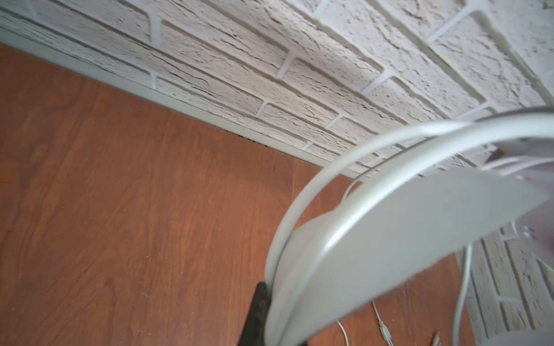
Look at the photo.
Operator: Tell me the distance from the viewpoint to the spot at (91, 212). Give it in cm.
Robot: 25.0
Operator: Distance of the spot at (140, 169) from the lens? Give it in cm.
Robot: 28.9
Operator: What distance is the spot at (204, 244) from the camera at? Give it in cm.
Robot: 29.8
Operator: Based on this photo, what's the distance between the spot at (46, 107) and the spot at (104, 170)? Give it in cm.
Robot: 10.5
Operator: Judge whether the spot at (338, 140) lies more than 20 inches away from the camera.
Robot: no
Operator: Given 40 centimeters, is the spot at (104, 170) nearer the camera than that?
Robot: yes
